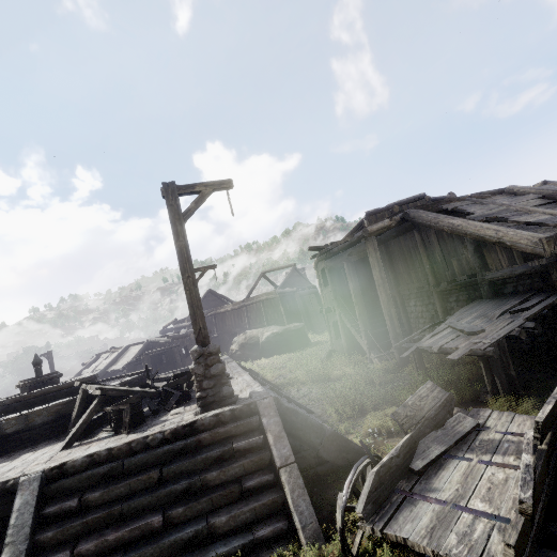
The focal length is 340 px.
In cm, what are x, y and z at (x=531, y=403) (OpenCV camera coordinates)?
(492, 243, 665)

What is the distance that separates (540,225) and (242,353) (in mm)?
21939

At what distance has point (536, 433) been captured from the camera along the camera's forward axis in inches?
149

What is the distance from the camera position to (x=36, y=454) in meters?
6.94

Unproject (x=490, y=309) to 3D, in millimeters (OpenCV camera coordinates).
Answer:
(5882, 857, 9435)

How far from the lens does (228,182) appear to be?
768 cm

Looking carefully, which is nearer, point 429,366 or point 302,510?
point 302,510

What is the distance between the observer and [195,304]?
7.09m

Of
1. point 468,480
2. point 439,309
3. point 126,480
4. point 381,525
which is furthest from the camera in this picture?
point 439,309

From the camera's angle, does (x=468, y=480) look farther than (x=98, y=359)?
No

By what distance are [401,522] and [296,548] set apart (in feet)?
5.28

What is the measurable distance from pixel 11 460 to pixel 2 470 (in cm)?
80

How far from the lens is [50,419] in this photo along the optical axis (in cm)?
824

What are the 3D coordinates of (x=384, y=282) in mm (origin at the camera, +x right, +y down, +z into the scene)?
(3933, 153, 12642)

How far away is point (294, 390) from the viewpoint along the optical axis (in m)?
13.5

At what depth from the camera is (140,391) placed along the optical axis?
317 inches

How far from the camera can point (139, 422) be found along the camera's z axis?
7.32 m

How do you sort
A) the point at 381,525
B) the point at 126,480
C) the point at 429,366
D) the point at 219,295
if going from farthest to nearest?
the point at 219,295, the point at 429,366, the point at 126,480, the point at 381,525

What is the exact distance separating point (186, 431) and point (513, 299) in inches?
351

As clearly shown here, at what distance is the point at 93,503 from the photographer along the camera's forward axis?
514 centimetres

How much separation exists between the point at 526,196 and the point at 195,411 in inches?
552

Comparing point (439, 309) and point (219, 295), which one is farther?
point (219, 295)

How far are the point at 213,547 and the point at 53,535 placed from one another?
215cm
